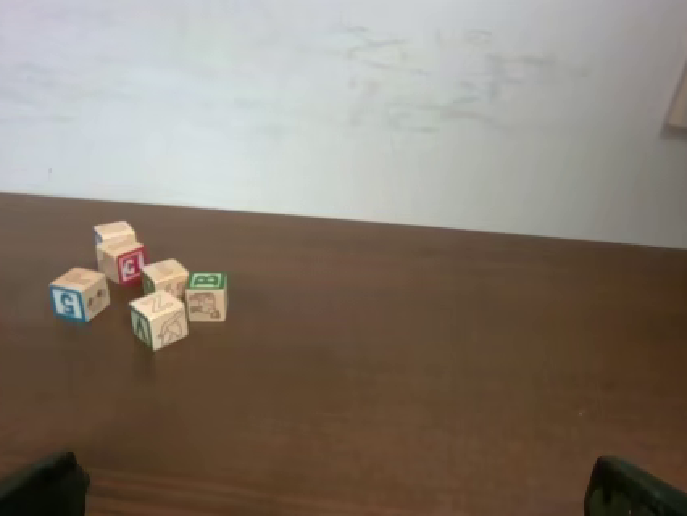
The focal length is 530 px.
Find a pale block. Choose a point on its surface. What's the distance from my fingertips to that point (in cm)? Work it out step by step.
Where the fingertips would meet: at (331, 480), depth ≈ 9.5 cm
Pale block: at (155, 312), depth ≈ 38.1 cm
Forward = object depth - fingertip depth = 38.1 - 9.5 = 28.6 cm
Right of the fingertips ≈ -12.9 cm
Down from the fingertips ≈ -1.8 cm
Total distance = √(forward² + right² + down²) = √(28.6² + (-12.9)² + (-1.8)²) = 31.4 cm
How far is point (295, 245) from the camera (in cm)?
55.7
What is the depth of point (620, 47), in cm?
51.7
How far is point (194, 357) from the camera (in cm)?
38.8
